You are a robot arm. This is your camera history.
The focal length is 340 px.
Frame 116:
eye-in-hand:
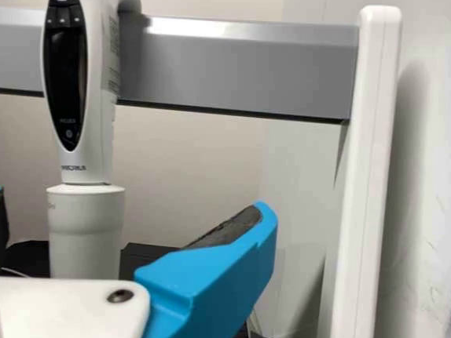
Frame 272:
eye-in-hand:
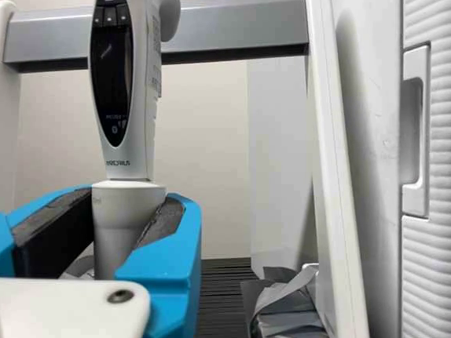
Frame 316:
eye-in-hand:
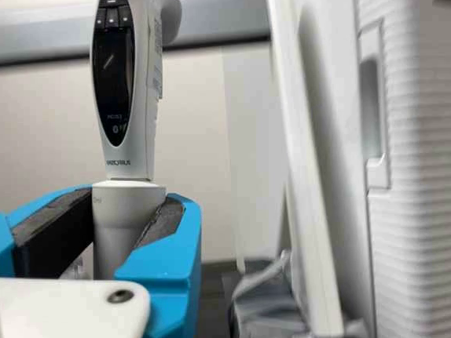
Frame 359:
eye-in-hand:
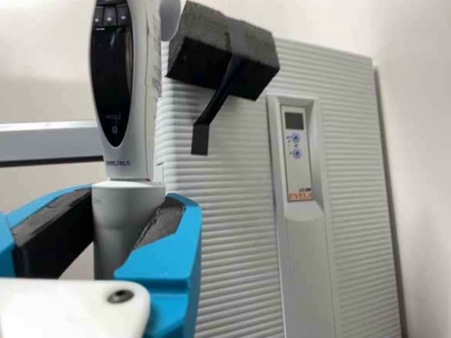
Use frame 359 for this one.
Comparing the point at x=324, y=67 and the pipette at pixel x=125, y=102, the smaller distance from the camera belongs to the pipette at pixel x=125, y=102.
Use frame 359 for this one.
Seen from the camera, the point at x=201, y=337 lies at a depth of 35 cm.
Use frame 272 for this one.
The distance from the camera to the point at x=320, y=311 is 27 cm.
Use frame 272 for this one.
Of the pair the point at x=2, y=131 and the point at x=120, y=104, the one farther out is the point at x=2, y=131.
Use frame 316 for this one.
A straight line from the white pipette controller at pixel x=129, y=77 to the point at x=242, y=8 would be 19 cm long.
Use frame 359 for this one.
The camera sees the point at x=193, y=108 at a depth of 36 cm.
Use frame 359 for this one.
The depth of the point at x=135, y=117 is 12 cm.
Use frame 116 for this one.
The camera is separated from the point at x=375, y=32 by 17 cm.
